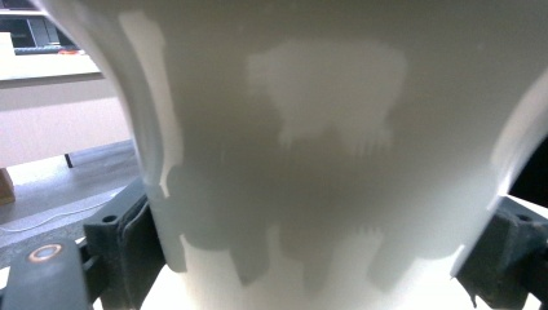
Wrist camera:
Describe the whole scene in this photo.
A glossy, pale grey-white object fills most of the view, with shadows and reflections on its surface. Dark gripper parts show on both sides of it. Behind it on the left are a light-coloured desk or table and a grey floor with a thin cable on it.
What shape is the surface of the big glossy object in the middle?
It is smooth and rounded, with sides that curve inward towards the bottom.
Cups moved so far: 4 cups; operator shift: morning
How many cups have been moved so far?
4 cups
Give the depth of the spot at pixel x=85, y=195 relative to the camera. Measure in feet.
5.2 feet
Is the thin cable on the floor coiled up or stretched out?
Stretched out
